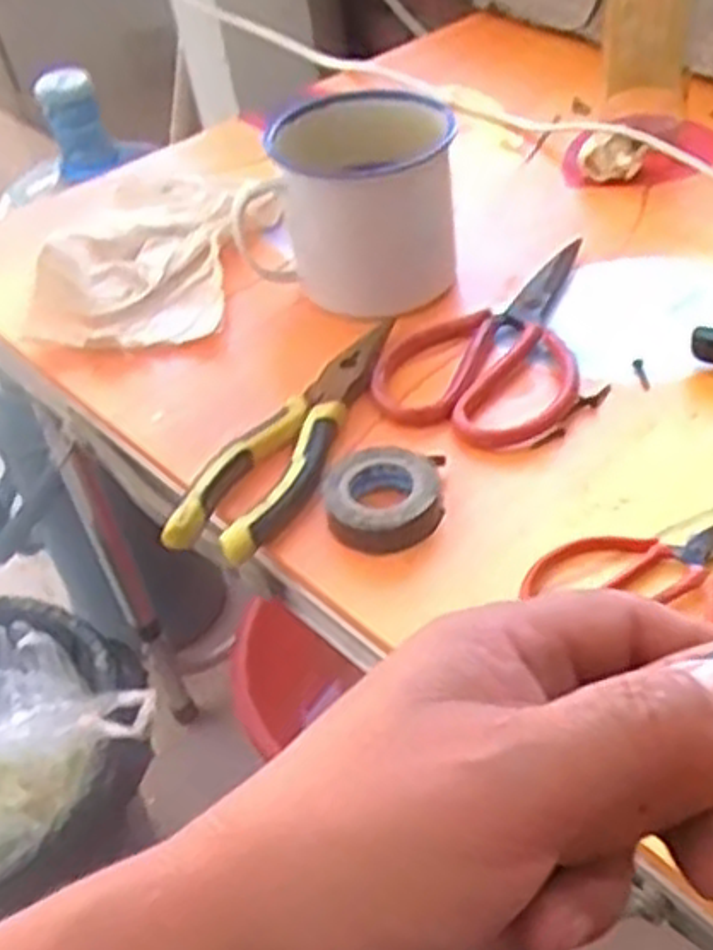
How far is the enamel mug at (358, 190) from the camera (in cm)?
60.1
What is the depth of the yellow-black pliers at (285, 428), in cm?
52.5
